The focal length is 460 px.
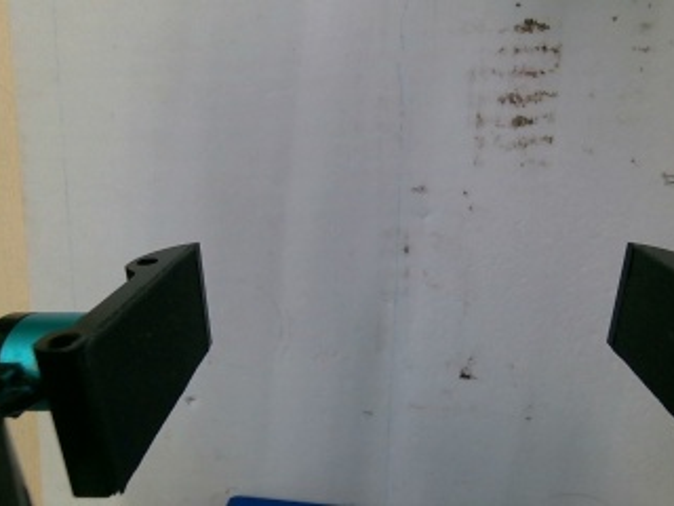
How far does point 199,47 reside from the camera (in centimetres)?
23.7

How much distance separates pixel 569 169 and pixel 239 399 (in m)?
0.216

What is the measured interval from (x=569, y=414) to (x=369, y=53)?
218mm

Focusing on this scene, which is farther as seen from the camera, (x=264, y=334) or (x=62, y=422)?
(x=264, y=334)

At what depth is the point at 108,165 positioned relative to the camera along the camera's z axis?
0.824ft

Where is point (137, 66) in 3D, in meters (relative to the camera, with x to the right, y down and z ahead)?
(-0.102, -0.096, 0.242)

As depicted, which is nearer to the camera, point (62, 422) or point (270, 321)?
point (62, 422)

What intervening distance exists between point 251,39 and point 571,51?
159mm

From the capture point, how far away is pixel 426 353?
0.801ft

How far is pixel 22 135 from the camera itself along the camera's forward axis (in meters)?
0.255

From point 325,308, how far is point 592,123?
16.6 cm

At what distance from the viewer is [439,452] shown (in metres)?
0.251

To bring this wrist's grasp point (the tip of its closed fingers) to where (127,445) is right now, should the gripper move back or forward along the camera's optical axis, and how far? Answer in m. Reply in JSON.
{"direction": "back", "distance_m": 0.039}

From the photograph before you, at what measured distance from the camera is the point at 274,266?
9.75 inches

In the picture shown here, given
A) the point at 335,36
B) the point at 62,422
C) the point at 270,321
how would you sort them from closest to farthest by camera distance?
the point at 62,422, the point at 335,36, the point at 270,321

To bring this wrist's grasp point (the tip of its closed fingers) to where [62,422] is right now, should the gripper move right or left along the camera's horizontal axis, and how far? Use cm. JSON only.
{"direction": "left", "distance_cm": 5.6}

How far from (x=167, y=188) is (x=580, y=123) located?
0.215 meters

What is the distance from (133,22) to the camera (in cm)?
24.0

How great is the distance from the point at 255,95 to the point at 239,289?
0.335 feet

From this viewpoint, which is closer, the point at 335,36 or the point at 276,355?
the point at 335,36

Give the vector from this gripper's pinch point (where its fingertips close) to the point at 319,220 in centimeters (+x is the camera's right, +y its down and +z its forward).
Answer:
(-2.7, -2.5, 12.9)

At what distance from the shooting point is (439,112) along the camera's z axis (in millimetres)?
227

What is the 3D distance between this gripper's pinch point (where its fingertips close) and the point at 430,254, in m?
0.128

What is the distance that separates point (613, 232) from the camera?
225 millimetres

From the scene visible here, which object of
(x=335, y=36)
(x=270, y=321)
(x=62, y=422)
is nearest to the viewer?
(x=62, y=422)

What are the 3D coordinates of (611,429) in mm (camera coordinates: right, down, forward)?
(150, 96, 238)

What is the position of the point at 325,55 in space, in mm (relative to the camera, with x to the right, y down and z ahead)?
(-6, -99, 230)
